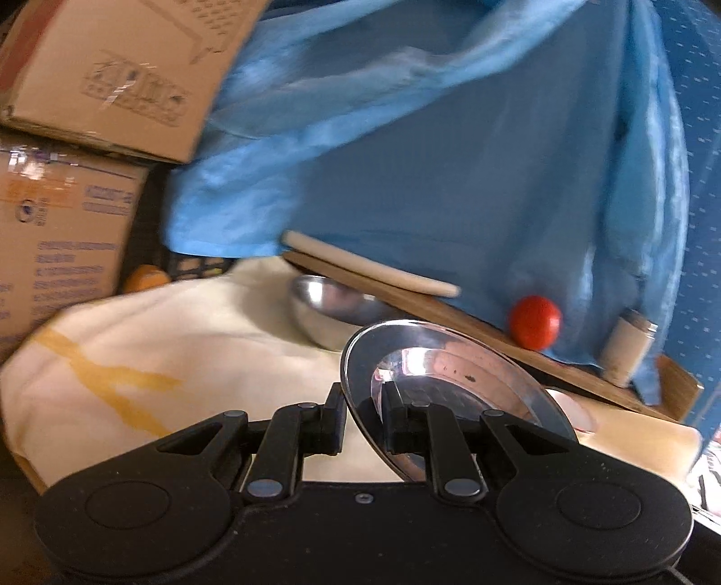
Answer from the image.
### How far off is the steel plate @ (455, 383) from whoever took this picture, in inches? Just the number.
7.7

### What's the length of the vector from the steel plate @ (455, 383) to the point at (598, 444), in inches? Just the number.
13.0

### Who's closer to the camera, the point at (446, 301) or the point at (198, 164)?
point at (198, 164)

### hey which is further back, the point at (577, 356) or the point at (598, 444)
point at (577, 356)

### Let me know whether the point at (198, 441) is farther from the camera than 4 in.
Nope

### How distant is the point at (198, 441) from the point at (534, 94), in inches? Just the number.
20.0

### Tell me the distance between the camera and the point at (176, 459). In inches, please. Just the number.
2.5

